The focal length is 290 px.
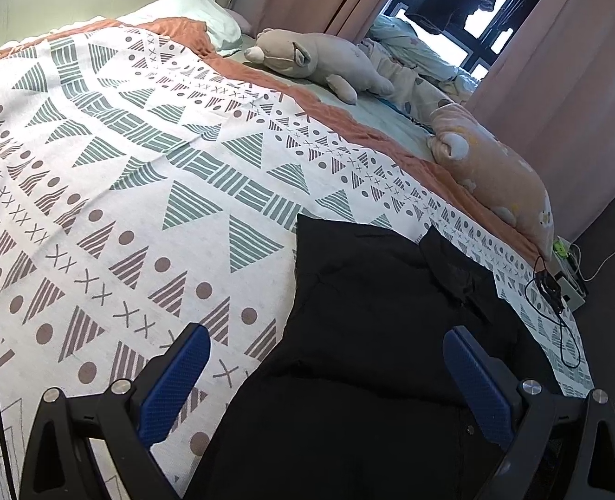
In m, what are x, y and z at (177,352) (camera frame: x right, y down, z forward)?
(-0.046, 0.036, 0.088)

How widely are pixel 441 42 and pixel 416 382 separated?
2248 millimetres

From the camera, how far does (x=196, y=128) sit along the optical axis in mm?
385

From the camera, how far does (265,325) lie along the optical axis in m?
0.241

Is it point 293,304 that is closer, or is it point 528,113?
point 293,304

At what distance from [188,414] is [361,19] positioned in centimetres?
143.4

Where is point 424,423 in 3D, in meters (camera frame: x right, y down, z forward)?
(0.104, 0.160, 0.211)

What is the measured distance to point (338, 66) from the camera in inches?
32.76

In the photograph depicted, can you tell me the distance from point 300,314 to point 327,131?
0.452 metres

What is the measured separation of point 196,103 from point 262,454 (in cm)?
51.3

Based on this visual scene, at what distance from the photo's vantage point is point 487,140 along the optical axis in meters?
0.780

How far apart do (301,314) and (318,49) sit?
895 millimetres

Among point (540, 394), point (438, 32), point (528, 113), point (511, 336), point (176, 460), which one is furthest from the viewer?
point (438, 32)

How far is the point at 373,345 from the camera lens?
243 millimetres

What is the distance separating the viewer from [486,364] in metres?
0.074

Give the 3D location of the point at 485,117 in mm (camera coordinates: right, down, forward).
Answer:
(855, -646, 1081)

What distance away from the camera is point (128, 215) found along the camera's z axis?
240 mm

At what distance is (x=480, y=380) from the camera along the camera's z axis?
0.072 m

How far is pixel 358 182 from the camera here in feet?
1.625

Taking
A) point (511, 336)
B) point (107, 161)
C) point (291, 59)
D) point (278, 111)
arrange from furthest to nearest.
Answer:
point (291, 59), point (278, 111), point (511, 336), point (107, 161)

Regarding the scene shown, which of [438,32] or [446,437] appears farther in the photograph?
[438,32]

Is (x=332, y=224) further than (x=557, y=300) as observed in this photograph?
No

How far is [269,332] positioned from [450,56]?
7.542ft
